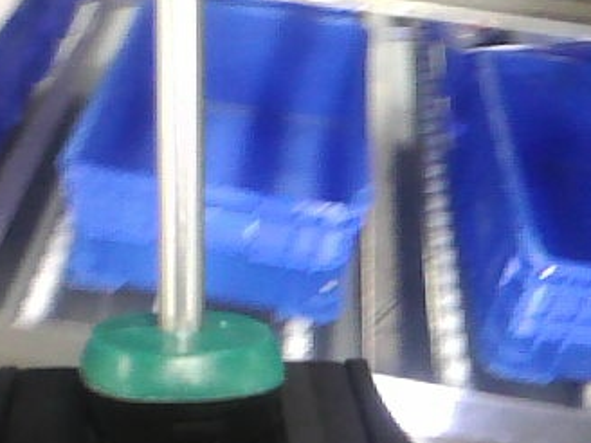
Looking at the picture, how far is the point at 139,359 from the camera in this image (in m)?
0.10

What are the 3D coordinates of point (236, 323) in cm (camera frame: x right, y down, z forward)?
(-0.7, 1.3, 11.0)

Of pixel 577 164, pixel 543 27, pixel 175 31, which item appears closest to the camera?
pixel 175 31

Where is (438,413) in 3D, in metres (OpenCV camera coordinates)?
(0.143, 0.195, 0.935)

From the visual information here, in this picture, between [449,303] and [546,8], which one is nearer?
[546,8]

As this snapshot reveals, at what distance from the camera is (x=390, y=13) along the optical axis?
1.872ft

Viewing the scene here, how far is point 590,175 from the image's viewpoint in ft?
3.78

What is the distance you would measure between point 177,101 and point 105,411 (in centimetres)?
3.5

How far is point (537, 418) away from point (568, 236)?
0.24m

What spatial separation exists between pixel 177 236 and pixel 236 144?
3.247 feet

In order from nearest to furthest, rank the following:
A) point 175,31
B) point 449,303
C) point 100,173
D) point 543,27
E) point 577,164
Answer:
point 175,31 → point 543,27 → point 100,173 → point 449,303 → point 577,164

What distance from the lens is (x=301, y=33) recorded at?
107.2 cm

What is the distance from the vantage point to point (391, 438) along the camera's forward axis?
100 mm

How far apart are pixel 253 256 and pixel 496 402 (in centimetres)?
28.6

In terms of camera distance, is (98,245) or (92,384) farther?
(98,245)

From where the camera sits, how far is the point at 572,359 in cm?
94.5

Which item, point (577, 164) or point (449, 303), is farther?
point (577, 164)

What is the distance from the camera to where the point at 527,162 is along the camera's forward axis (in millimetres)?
1136

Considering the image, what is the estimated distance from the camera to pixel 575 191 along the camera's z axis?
44.68 inches

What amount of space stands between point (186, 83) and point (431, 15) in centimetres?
49.9

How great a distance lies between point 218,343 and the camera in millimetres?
103

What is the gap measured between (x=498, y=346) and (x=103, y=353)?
88.3cm

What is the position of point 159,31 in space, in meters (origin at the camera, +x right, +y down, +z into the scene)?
(-0.015, -0.021, 0.095)
